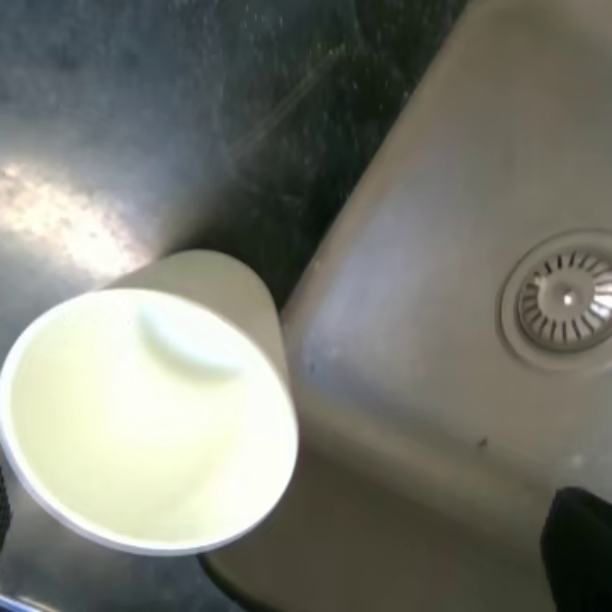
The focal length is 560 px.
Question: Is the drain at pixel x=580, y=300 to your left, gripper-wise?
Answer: nope

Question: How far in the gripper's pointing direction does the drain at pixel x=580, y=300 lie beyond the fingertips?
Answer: 4.9 in

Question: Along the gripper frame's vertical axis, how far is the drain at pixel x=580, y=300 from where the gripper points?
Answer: down by 1.0 in

